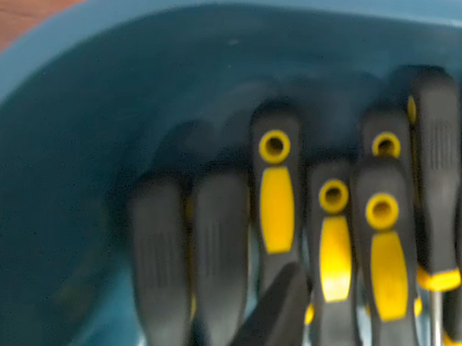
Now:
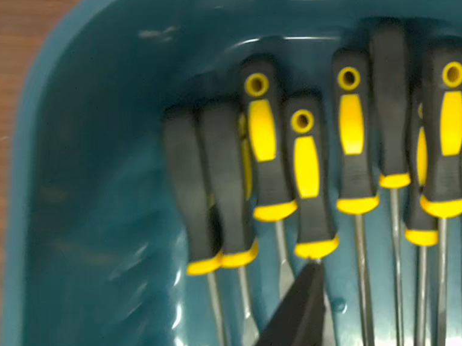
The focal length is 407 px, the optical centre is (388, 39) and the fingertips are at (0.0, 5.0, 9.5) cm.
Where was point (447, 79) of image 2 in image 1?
out of view
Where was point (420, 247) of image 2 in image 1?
out of view
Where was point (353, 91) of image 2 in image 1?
[391, 160]
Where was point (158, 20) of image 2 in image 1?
[144, 54]
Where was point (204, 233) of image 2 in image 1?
out of view
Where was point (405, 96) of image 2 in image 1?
[457, 170]
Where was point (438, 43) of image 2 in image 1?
out of view
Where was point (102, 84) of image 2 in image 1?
[51, 153]
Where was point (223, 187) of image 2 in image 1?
[213, 294]
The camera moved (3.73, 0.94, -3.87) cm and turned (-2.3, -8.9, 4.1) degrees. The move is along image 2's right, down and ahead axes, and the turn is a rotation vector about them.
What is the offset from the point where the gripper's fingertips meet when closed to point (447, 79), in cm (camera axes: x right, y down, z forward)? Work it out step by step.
Same point in image 1: out of view, so can't triangulate
Depth ≈ 14.7 cm
Right of the camera = (x - centre x) × depth / focal length = (447 - 388) × 14.7 / 407 = 2.1 cm
Down from the camera = (y - centre y) × depth / focal length = (79 - 39) × 14.7 / 407 = 1.4 cm
Offset = (right, down, depth) - fingertips = (2.1, 1.4, 14.7) - (0.0, 5.0, 9.5) = (2.1, -3.6, 5.2) cm
Would the fingertips close on that exact spot? no
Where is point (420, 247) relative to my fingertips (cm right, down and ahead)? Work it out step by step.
Same point in image 1: out of view, so can't triangulate
Depth ≈ 16.9 cm
Right of the camera ≈ 1.3 cm
Down from the camera ≈ 8.0 cm
Offset = (right, down, depth) - fingertips = (1.3, 8.0, 16.9) - (0.0, 5.0, 9.5) = (1.3, 3.0, 7.4) cm
Would the fingertips close on that exact spot? no
